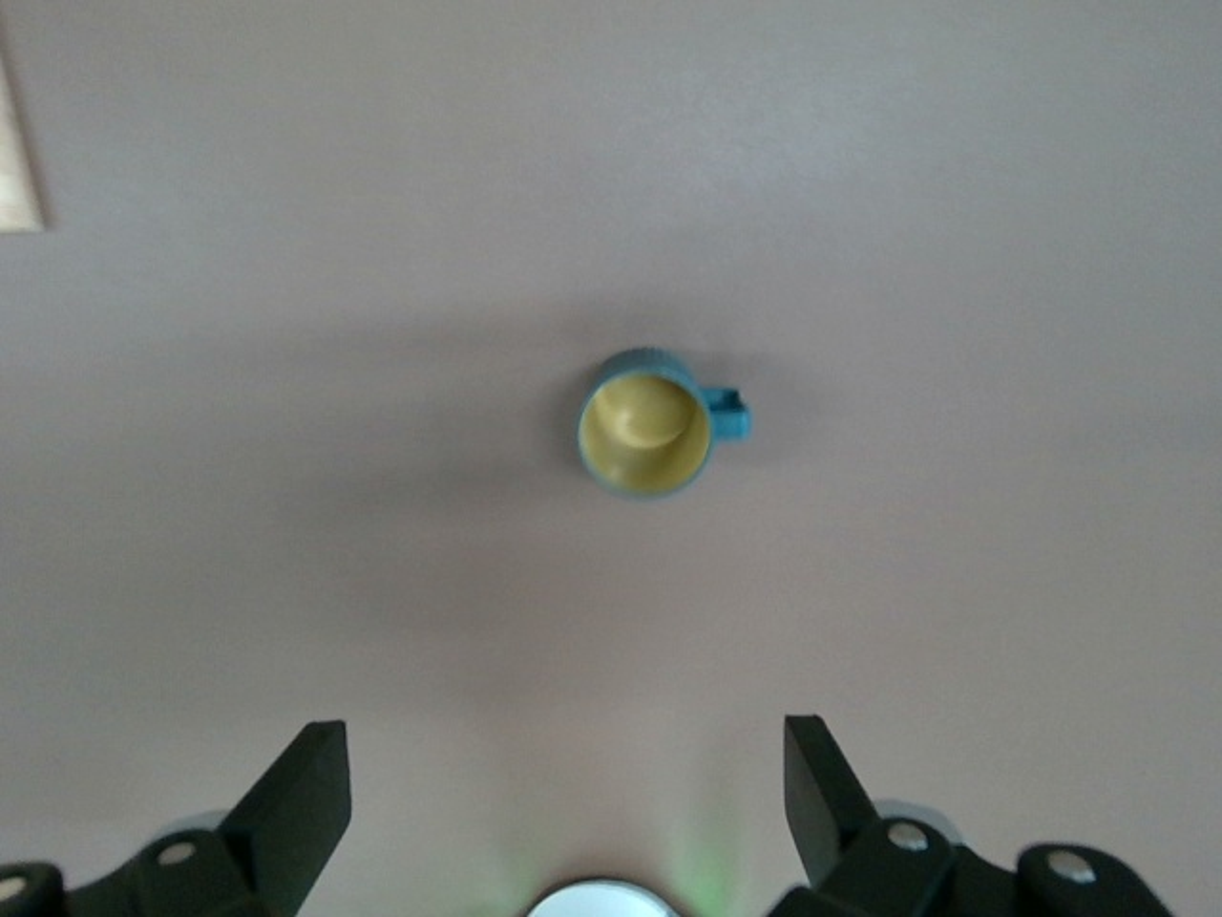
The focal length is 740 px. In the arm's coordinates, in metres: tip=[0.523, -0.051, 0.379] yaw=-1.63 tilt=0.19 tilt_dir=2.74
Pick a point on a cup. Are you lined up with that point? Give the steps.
Cup: pixel (652, 428)
Going straight down, the gripper lands at: (629, 390)
Error right in the picture ≈ 0.016 m
Error up in the picture ≈ -0.028 m
Picture right, in the arm's axes = (cos(yaw), sin(yaw)) = (cos(-1.63), sin(-1.63)) = (-0.059, -0.998)
Picture up, in the arm's axes = (-sin(yaw), cos(yaw)) = (0.998, -0.059)
Move = error right × picture right + error up × picture up = 0.016 × (-0.059, -0.998) + (-0.028) × (0.998, -0.059) = (-0.029, -0.014) m
New position = tip + move = (0.523, -0.051) + (-0.029, -0.014) = (0.494, -0.065) m
Distance to move = √((-0.029)² + (-0.014)²) = 0.032 m
Lined up (within 0.02 m)? 0.032 ≥ 0.02, so no
